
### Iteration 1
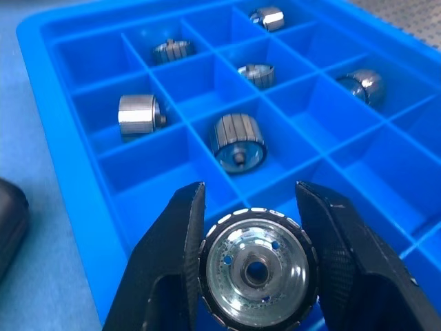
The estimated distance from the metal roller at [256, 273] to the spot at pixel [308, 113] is 6.3 inches.

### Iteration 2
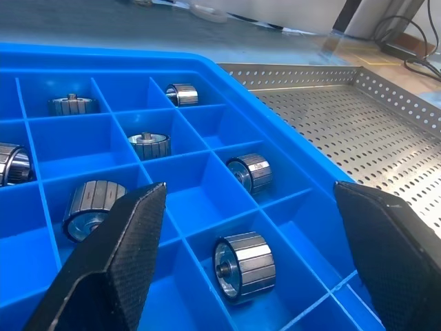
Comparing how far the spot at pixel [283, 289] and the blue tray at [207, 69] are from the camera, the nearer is the spot at pixel [283, 289].
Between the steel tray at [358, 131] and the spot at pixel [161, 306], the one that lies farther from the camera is the steel tray at [358, 131].
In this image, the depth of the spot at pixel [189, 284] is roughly 5.2 inches.
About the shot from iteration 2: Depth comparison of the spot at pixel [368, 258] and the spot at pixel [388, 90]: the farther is the spot at pixel [388, 90].
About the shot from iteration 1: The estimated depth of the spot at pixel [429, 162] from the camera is 5.8 inches.
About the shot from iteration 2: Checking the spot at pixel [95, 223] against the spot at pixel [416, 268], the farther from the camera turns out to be the spot at pixel [95, 223].
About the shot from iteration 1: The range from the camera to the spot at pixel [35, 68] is 6.0 inches.
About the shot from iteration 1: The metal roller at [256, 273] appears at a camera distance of 3.1 inches.
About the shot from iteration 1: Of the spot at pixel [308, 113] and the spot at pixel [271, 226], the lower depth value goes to the spot at pixel [271, 226].
